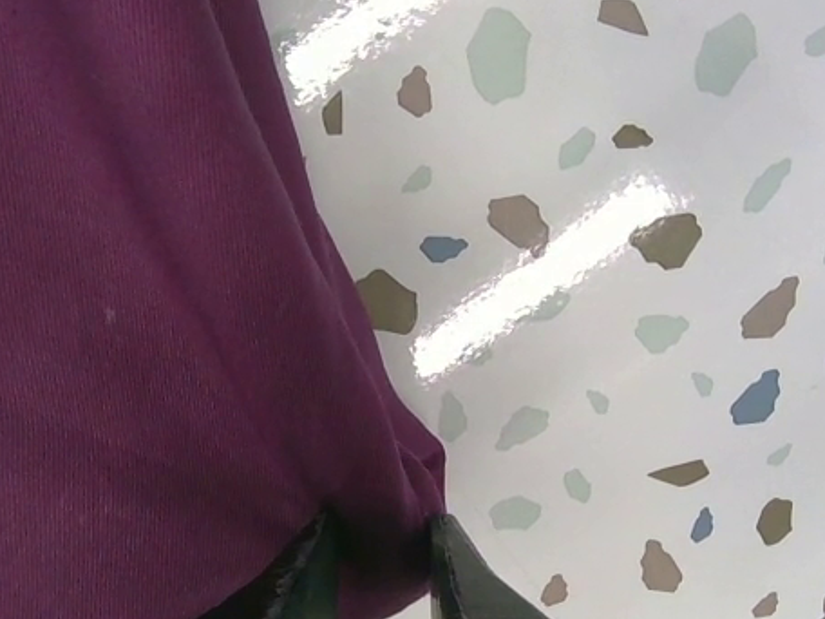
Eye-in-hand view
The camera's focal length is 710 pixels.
For the fingers to line up with the purple cloth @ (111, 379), the hand should shift 2.4 inches to the left.
Ignoring sideways offset, the purple cloth is ahead of the fingertips along the gripper's pointing direction by 1.1 inches.
